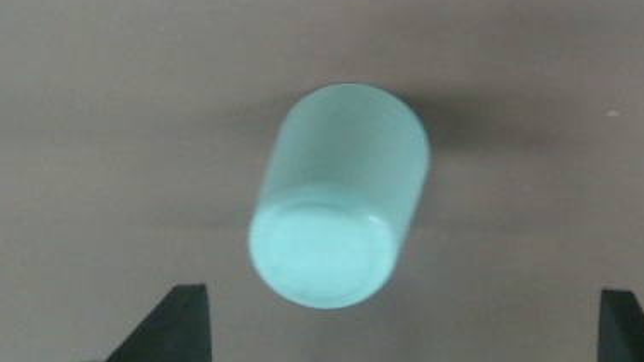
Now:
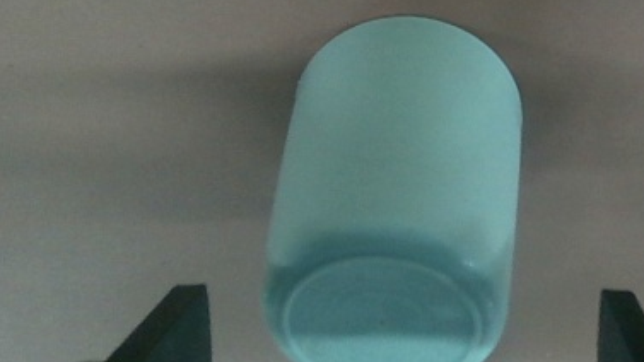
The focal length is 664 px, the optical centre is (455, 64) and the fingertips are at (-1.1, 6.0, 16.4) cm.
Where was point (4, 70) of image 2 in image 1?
[82, 112]
